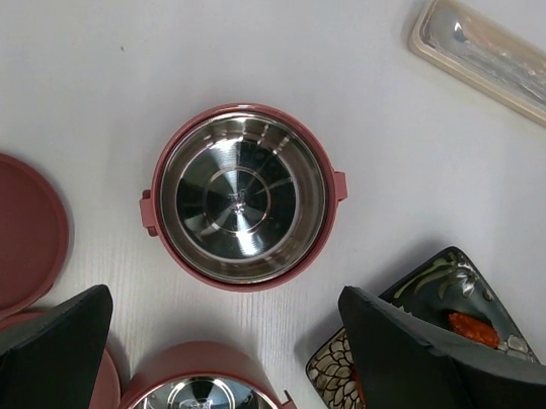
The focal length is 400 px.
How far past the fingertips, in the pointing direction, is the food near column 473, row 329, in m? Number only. 0.102
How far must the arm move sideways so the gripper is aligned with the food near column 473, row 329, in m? 0.231 to the right
